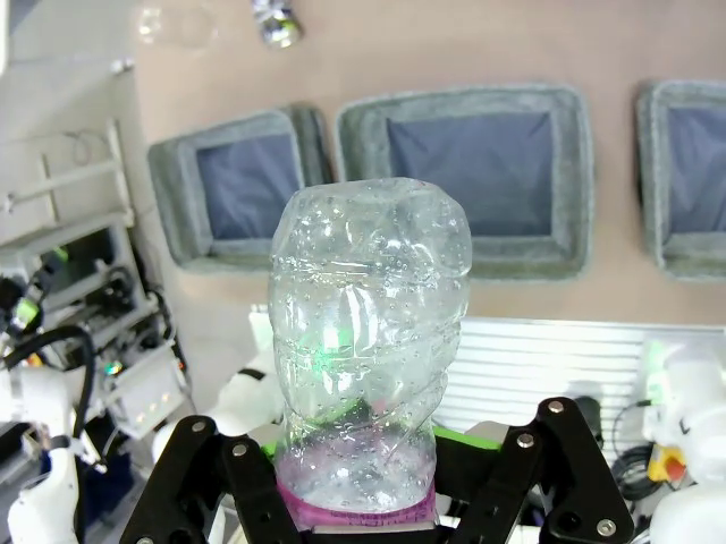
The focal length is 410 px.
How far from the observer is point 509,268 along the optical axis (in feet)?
1.610

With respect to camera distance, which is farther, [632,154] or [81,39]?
[81,39]

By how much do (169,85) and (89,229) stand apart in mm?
1679

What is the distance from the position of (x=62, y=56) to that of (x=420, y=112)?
8.920 feet

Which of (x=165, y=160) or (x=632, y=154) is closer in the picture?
(x=632, y=154)

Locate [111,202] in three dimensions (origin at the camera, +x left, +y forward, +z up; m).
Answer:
(1.474, 2.134, 0.481)

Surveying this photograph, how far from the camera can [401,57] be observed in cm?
47.5

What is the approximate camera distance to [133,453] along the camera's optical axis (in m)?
3.464

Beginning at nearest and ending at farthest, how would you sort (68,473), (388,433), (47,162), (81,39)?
(388,433)
(68,473)
(81,39)
(47,162)

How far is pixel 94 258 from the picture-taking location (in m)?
1.950

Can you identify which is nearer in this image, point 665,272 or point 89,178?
point 665,272

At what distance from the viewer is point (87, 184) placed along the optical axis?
2.172 metres

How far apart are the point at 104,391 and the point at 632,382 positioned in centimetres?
239.5

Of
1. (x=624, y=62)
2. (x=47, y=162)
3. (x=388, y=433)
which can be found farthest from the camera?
(x=47, y=162)

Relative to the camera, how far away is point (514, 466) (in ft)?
0.290

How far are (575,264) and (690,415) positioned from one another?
0.352 m

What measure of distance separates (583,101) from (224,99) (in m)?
0.513

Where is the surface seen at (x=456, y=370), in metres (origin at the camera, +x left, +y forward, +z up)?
(-0.189, 0.790, -0.170)

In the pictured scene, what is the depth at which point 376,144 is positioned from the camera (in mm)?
521

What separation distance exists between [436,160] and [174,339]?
2301mm

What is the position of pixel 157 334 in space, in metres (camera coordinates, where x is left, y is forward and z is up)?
(1.239, 2.323, -0.316)

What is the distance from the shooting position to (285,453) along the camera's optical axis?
0.099 meters

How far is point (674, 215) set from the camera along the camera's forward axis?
409 mm
